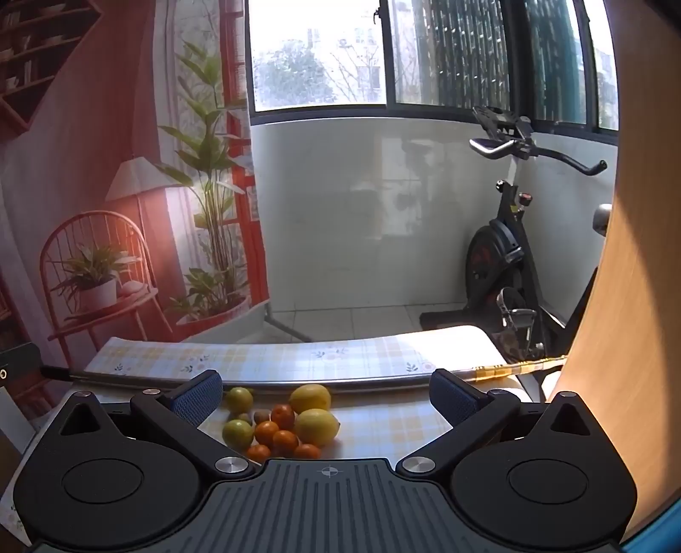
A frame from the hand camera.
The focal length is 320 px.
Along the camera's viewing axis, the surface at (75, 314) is 83.9 centimetres out.
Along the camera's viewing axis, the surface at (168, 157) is 92.9 centimetres out.
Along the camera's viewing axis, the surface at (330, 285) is 167.0 centimetres out.
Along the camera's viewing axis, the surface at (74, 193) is 72.6 centimetres out.
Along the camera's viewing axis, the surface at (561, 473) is 4.4 centimetres out.
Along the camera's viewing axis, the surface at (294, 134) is 130.3 centimetres out.
